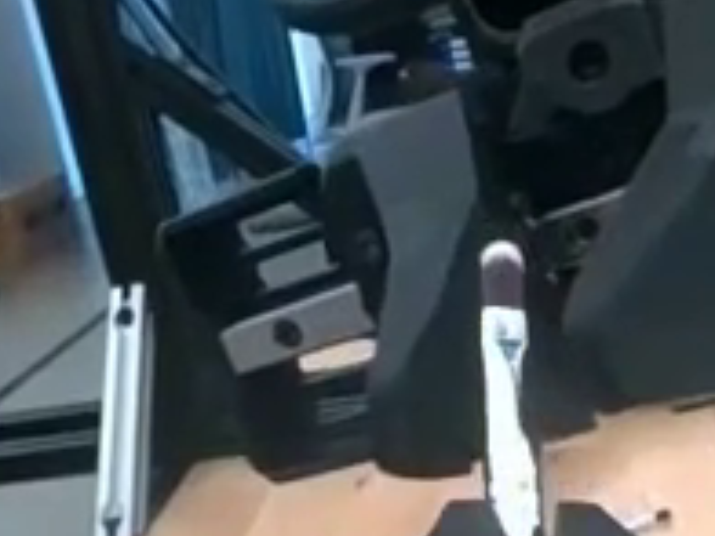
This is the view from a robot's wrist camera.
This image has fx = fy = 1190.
Does the spot at (621, 216) or the stick at (512, 479) sit farther from the camera? spot at (621, 216)
What's the range from the camera to the spot at (140, 497) in centimetres? A rough figure will do. Leave out the unit. 60
Now find how far the spot at (162, 410) is from the stick at (512, 479). Report lengths in centimetres. A rough figure will do. Leave out the unit. 57
how much further back is the spot at (38, 206) compared to the spot at (162, 410)
Report lengths in centimetres. A rough figure will do. Leave out the unit. 431
Guess how far the spot at (669, 136) is from the lens. Report lengths in centimetres. A rough figure will do. Leave out the unit. 16
Estimate the real-world distance between the spot at (140, 497) and the spot at (428, 370). Report lengths in centimetres. A rough figure will do. Leave out the unit. 48
Tell me the distance between the camera and the spot at (709, 286). Report lengths in centimetres. A rough figure will do. Leave out the unit. 15
Could you estimate how far the spot at (428, 370) is from the camera in centimetres? A rough figure will do. Leave out the unit. 15
